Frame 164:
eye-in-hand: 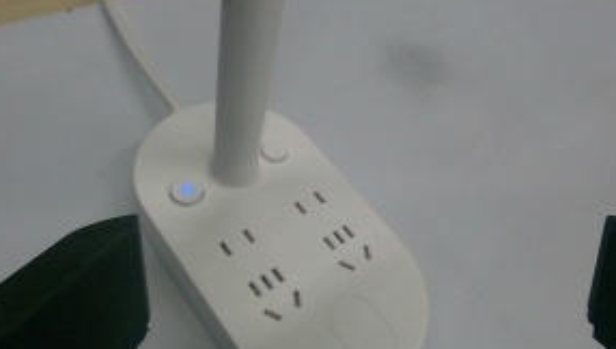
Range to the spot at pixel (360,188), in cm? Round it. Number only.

30

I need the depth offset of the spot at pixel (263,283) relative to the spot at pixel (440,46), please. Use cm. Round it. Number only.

-19

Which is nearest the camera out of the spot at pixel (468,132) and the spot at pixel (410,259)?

spot at pixel (410,259)

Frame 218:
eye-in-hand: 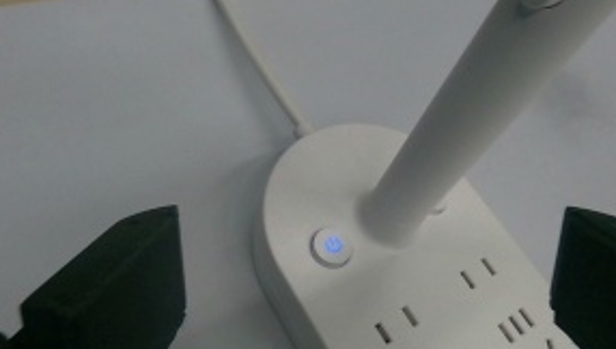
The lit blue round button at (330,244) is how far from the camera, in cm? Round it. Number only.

17

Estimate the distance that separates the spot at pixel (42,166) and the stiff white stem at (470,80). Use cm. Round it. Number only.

17

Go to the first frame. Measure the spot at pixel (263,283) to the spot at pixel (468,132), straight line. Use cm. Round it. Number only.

21

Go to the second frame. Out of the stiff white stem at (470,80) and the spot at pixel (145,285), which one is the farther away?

stiff white stem at (470,80)

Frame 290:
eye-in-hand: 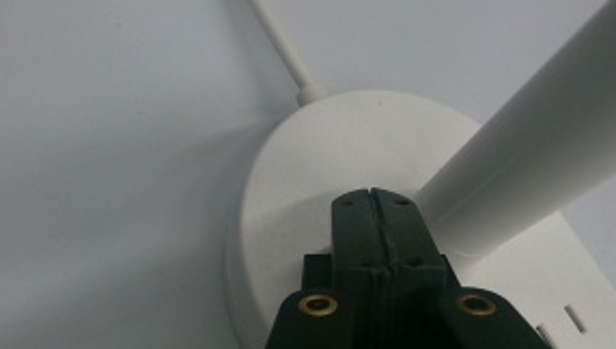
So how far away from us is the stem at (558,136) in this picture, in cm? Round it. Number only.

7

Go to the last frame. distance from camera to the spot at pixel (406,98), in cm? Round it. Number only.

15

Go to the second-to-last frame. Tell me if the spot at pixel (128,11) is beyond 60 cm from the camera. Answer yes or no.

No.

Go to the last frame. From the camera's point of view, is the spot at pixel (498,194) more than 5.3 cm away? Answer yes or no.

Yes.

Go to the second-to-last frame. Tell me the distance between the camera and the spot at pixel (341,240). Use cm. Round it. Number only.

18

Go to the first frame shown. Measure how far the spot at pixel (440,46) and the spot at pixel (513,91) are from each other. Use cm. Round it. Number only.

7

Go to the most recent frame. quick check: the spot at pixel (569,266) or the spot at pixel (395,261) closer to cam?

spot at pixel (395,261)

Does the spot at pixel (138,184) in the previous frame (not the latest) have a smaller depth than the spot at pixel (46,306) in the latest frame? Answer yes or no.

No.

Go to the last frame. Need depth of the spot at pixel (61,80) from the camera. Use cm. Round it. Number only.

15

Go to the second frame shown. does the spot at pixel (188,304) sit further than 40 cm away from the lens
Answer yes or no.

No.

